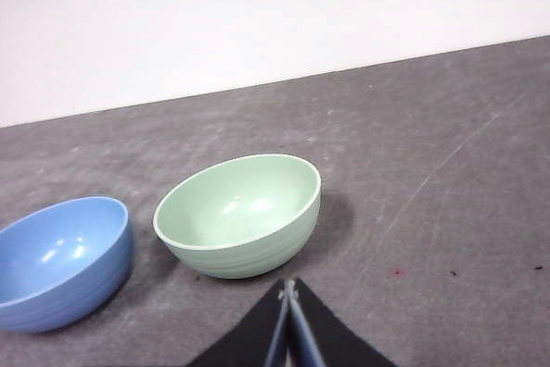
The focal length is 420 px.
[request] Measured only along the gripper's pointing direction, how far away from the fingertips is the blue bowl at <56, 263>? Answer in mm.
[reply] Looks like 235 mm.
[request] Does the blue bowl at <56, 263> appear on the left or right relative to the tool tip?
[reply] left
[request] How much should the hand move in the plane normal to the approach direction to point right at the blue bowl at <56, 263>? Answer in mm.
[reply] The gripper should go 213 mm to the left and 113 mm down.
